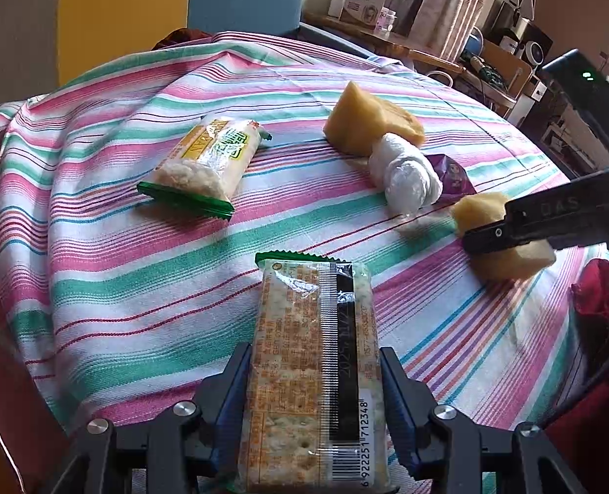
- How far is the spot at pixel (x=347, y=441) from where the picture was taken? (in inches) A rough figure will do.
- 3 in
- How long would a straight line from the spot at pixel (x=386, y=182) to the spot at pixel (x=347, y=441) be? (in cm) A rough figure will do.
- 18 cm
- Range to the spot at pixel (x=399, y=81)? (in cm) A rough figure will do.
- 50 cm
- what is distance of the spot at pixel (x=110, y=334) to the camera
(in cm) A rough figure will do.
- 10 cm
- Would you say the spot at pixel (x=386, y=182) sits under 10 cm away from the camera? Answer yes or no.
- no
